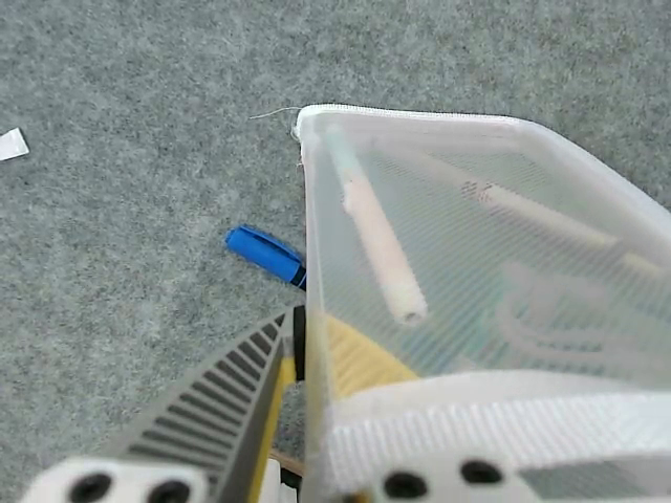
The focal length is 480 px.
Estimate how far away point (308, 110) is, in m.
0.236
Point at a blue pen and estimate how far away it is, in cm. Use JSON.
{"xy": [247, 241], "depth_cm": 22.8}
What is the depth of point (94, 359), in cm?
24.1
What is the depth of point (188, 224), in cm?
23.1
